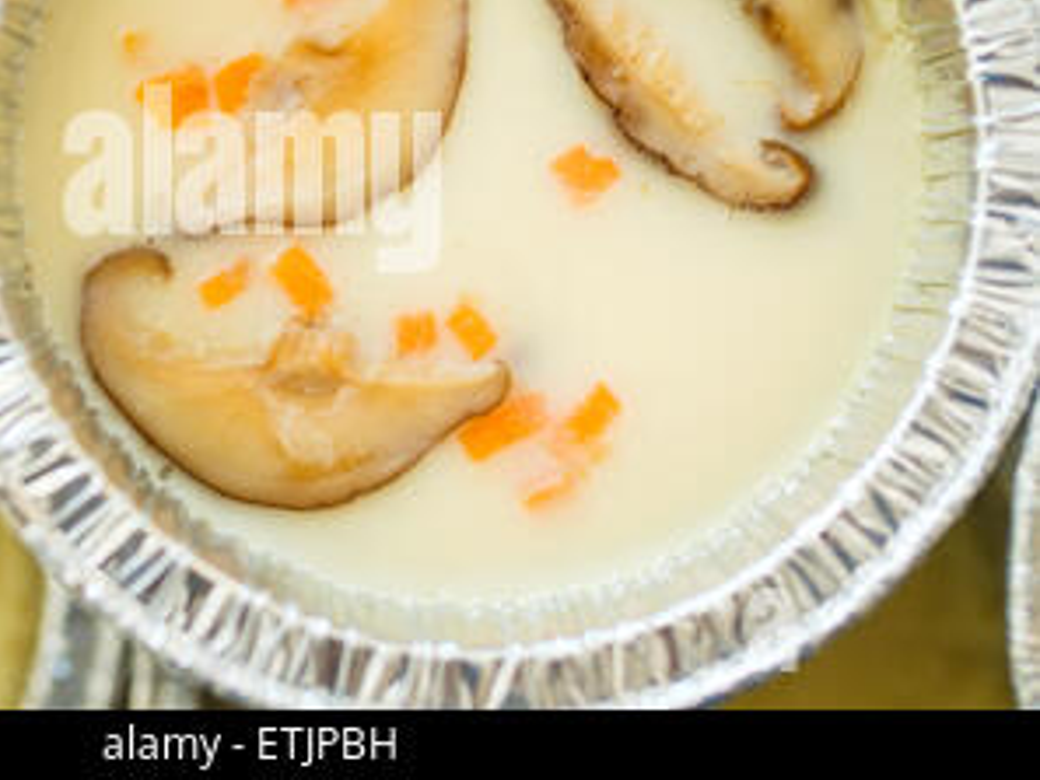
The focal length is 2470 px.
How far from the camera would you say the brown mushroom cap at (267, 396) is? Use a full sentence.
From the lens, the brown mushroom cap at (267, 396) is about 19.4cm away.
